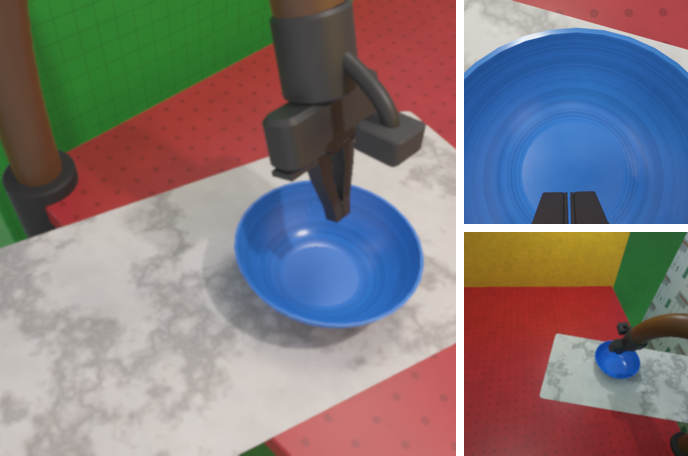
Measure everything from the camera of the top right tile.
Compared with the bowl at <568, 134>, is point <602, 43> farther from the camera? no
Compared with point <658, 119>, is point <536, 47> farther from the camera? no
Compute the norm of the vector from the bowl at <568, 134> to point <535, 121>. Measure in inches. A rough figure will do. about 1 inch
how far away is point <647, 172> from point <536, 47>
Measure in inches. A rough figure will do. about 5 inches
